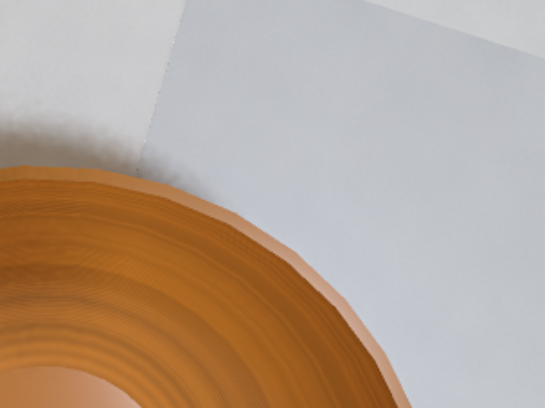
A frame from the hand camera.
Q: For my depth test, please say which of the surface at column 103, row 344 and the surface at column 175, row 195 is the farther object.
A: The surface at column 103, row 344
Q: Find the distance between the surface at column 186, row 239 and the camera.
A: About 8.3 in
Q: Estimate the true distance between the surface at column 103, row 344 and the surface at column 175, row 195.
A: About 2.7 in
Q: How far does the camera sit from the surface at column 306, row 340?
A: About 8.6 in
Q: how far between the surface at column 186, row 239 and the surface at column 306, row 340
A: About 1.6 in
